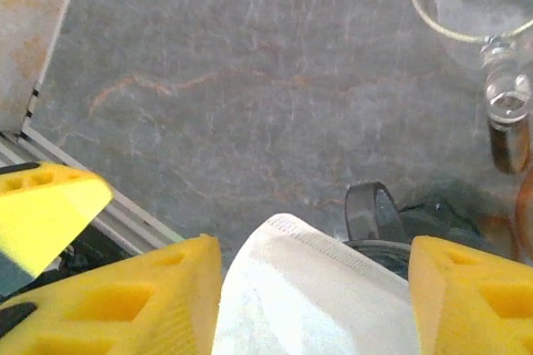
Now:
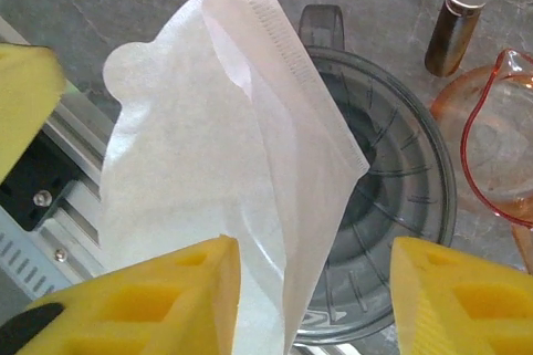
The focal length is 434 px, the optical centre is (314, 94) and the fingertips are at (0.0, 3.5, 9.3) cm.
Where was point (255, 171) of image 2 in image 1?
out of view
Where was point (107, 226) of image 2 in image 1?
out of view
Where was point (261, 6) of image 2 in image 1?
[300, 234]
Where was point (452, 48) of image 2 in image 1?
[514, 153]
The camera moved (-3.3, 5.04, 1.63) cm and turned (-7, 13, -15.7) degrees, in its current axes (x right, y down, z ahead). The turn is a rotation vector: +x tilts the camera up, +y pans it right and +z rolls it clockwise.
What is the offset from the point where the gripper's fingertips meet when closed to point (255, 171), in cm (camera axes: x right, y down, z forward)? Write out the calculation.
Same point in image 1: out of view, so can't triangulate
Estimated depth ~ 12.1 cm
Right of the camera = (x - centre x) * depth / focal length = (255 - 314) * 12.1 / 434 = -1.6 cm
Down from the camera = (y - centre y) * depth / focal length = (171 - 94) * 12.1 / 434 = 2.1 cm
Offset = (right, down, depth) - fingertips = (-1.6, 2.1, 12.1) - (0.0, 3.5, 9.3) = (-1.6, -1.4, 2.8) cm
Would the fingertips close on that exact spot? no
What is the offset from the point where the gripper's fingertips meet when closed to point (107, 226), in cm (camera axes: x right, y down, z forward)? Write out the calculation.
Same point in image 1: out of view, so can't triangulate
Estimated depth ~ 13.3 cm
Right of the camera = (x - centre x) * depth / focal length = (107 - 314) * 13.3 / 434 = -6.3 cm
Down from the camera = (y - centre y) * depth / focal length = (226 - 94) * 13.3 / 434 = 4.0 cm
Offset = (right, down, depth) - fingertips = (-6.3, 4.0, 13.3) - (0.0, 3.5, 9.3) = (-6.3, 0.5, 4.0) cm
Would the fingertips close on that exact spot? no
